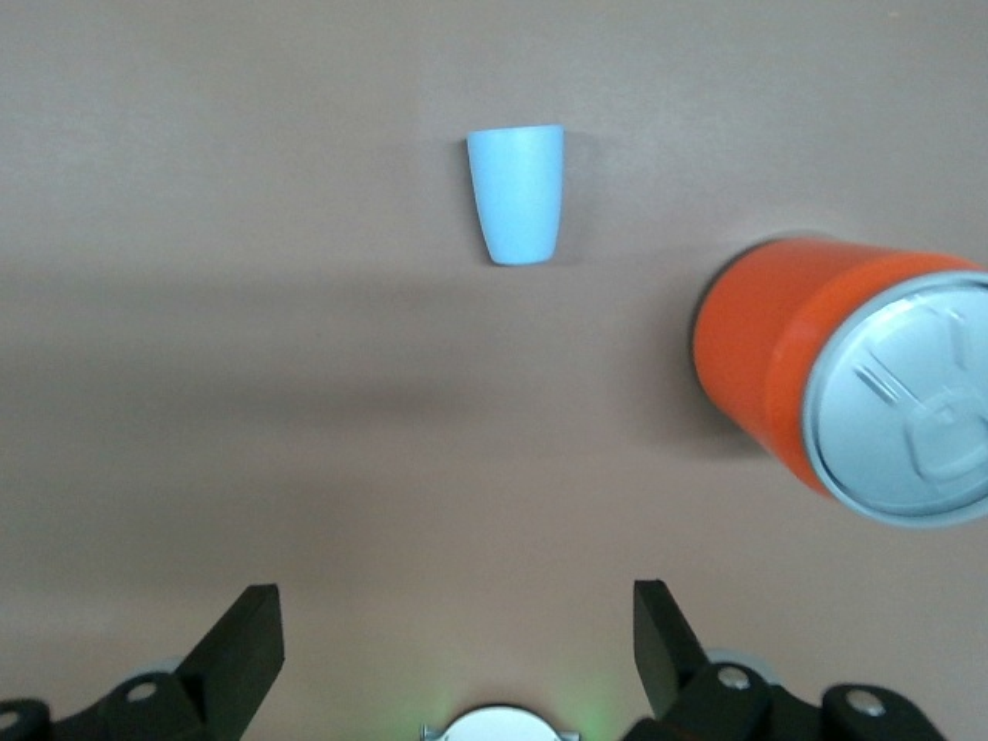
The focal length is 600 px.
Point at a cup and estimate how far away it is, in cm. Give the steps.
Position in the image: (517, 192)
Opposite edges: (515, 127), (515, 264)
Size in pixels = 264 - 127 = 137 px
True size ≈ 10.6 cm
Distance from the camera = focal length · true size / size in pixels = 600 · 10.6 / 137 = 46.4 cm
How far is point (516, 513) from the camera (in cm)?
61.8
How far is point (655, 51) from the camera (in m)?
0.493
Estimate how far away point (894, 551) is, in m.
0.621
